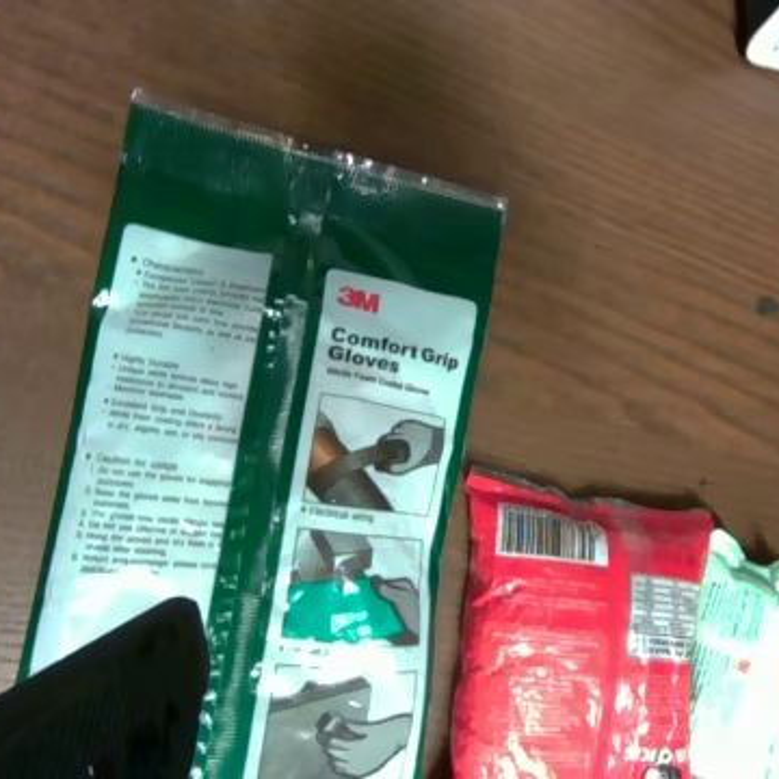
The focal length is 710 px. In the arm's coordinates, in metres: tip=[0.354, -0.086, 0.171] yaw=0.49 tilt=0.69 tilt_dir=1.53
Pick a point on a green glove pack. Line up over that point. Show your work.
Green glove pack: pixel (297, 278)
Spot straight below the gripper: (310, 542)
Offset right in the image ≈ -0.009 m
Offset up in the image ≈ 0.094 m
Image right, in the arm's axes = (cos(yaw), sin(yaw)) = (cos(0.49), sin(0.49)) = (0.882, 0.471)
Image up, in the arm's axes = (-sin(yaw), cos(yaw)) = (-0.471, 0.882)
Move = offset right × image right + offset up × image up = -0.009 × (0.882, 0.471) + 0.094 × (-0.471, 0.882) = (-0.052, 0.079) m
Target = tip + move = (0.354, -0.086) + (-0.052, 0.079) = (0.302, -0.007) m
Distance to move = √((-0.052)² + 0.079²) = 0.095 m
Already lined up (within 0.02 m)? 0.095 ≥ 0.02, so no
